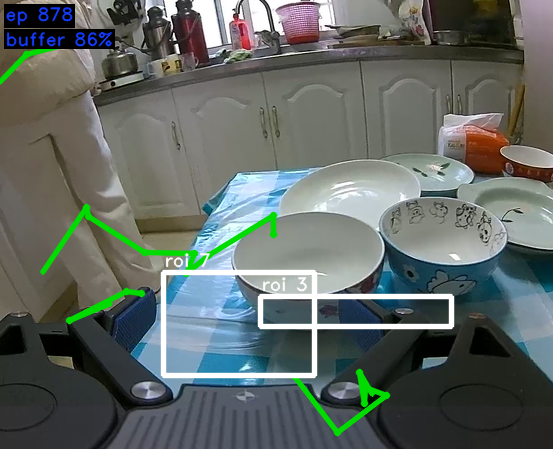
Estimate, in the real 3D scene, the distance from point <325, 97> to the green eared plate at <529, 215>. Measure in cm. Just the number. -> 98.3
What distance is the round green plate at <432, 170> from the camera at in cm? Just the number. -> 42.7
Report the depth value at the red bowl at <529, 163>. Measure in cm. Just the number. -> 36.0
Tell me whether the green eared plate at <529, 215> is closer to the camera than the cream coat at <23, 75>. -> Yes.
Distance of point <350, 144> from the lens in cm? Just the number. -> 125.4
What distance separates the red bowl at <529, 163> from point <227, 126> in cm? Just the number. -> 110.6
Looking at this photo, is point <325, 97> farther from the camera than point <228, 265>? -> Yes.
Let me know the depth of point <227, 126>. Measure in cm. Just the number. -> 127.8
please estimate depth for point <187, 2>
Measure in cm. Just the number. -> 122.3
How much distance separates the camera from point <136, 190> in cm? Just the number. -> 145.9
